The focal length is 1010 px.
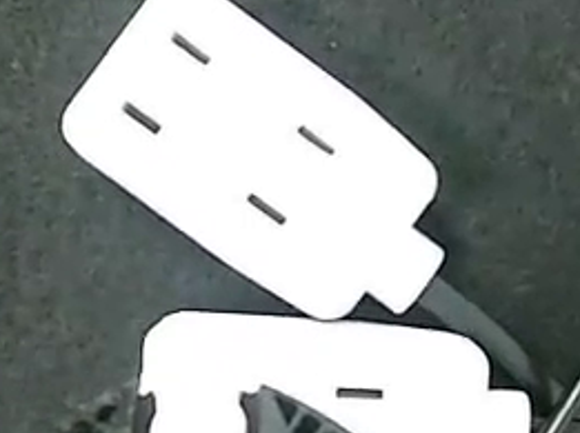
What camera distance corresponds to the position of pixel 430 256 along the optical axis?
150 millimetres

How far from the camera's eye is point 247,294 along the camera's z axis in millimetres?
159

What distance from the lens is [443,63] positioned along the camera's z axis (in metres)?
0.159

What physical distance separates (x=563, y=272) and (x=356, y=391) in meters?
0.040

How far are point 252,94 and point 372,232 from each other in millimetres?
26

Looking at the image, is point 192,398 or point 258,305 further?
point 258,305

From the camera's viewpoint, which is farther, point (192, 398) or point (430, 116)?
point (430, 116)

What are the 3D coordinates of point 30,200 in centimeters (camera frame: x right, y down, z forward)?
(-4.2, -0.2, 16.2)

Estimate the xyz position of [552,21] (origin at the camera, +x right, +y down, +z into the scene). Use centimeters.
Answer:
(4.0, -3.0, 15.9)

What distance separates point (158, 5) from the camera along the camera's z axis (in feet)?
0.480

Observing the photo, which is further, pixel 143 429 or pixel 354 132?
pixel 354 132

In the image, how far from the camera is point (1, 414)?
160mm

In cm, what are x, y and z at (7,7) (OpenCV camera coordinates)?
(-4.5, -3.3, 16.4)

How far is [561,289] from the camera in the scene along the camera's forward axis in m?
0.156

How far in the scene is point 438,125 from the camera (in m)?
0.159

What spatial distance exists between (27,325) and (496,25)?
0.088 m

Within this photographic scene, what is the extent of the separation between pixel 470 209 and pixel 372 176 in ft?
0.069

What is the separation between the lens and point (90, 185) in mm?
162

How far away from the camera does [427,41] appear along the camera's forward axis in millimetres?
160

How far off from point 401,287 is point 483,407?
0.021 meters
